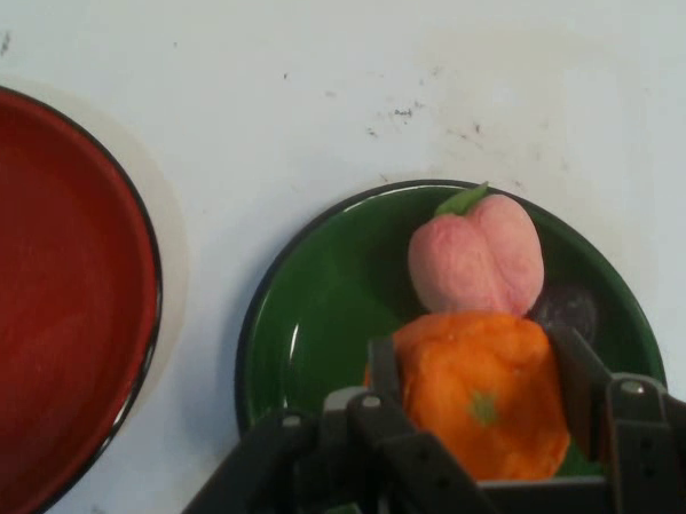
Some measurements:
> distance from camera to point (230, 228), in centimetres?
Roughly 39.6 cm.
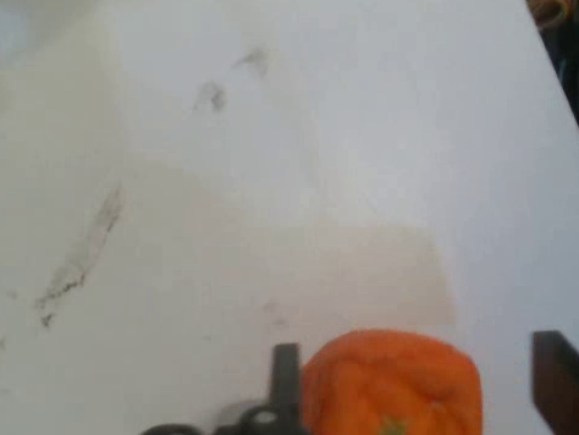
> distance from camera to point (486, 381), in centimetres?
Roughly 25.5 cm.
